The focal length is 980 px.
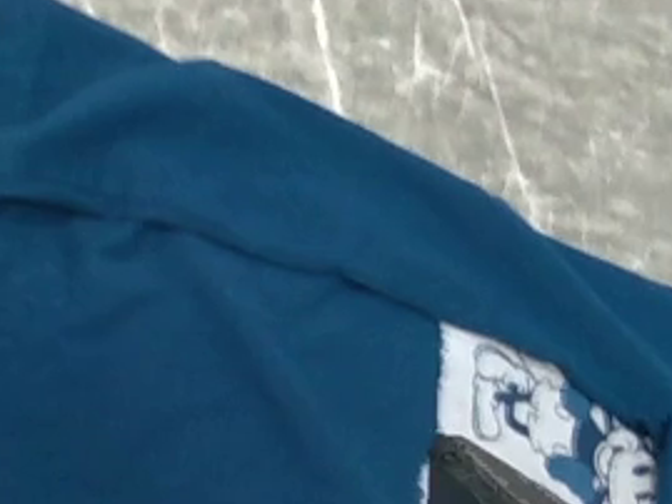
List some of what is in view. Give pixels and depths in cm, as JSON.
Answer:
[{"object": "shirt", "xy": [246, 380], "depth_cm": 40.7}]

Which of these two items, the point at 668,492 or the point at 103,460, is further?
the point at 668,492

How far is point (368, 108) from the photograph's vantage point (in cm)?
51.2

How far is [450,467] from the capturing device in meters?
0.140

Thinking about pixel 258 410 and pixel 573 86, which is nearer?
pixel 258 410

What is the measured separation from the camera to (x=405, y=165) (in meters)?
0.492

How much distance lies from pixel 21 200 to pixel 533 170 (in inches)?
11.49

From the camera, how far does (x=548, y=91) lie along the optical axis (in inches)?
23.24

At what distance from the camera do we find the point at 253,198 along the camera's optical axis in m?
0.440

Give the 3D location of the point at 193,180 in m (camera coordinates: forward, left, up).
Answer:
(0.424, 0.062, 0.031)

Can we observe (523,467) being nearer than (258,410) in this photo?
No

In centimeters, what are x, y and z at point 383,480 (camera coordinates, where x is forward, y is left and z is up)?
(42.4, -2.0, -9.9)

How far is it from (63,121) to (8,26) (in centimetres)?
5.9

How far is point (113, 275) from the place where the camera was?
393mm

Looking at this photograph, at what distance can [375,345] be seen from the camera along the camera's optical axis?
0.449 metres

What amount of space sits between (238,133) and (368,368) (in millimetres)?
121

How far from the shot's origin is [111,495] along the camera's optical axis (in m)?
0.360

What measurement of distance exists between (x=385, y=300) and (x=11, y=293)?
176 mm
